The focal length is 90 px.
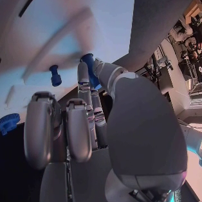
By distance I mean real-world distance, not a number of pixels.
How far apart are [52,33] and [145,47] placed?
0.269 meters

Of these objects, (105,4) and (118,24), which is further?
(118,24)

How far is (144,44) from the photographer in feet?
0.664

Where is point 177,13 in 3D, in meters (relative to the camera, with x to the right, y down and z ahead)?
(0.156, -0.151, 0.098)

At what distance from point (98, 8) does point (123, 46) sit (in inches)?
4.29

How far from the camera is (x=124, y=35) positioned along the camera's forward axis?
0.126 m

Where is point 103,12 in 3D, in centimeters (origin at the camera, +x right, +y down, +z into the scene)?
(0.1, -7.2, 7.1)

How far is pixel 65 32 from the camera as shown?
70mm

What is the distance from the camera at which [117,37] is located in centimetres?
12.2

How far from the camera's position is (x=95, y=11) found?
6.6 centimetres

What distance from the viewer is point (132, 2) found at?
2.64 inches

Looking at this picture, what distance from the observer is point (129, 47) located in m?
0.174

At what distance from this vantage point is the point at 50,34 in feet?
0.216

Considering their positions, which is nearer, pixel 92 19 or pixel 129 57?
pixel 92 19

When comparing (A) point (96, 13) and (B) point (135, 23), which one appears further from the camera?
(B) point (135, 23)

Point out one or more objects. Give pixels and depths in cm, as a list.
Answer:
- small blue peg (89,64): 12.2 cm

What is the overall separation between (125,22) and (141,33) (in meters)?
0.078
